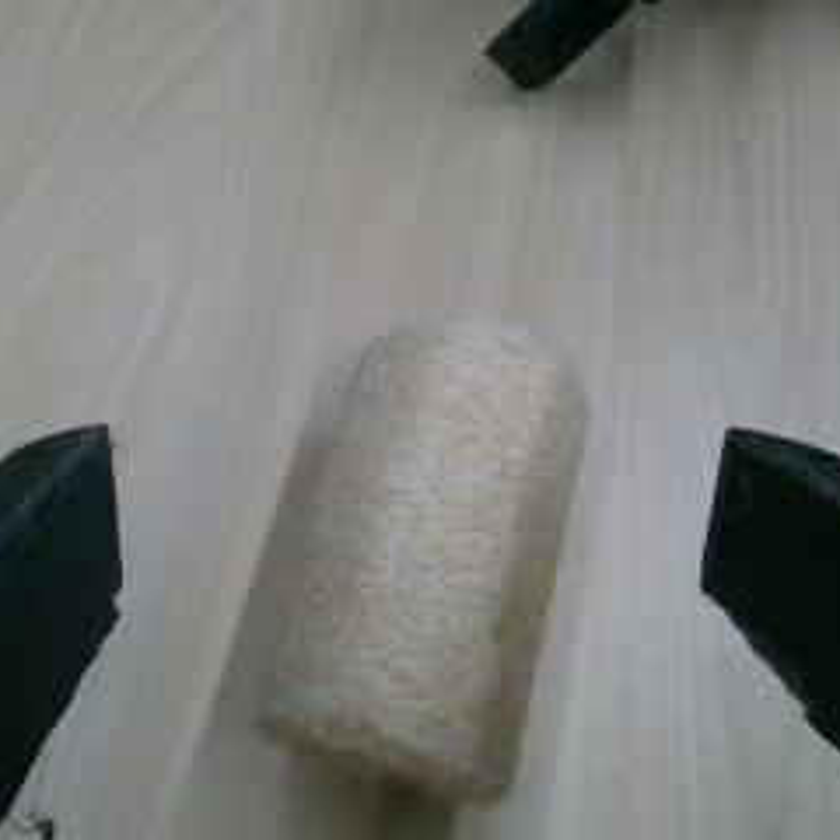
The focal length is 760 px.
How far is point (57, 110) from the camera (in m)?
0.242
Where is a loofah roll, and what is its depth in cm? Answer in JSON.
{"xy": [432, 558], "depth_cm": 12.3}
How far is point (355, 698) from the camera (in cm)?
11.4
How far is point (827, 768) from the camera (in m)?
0.155
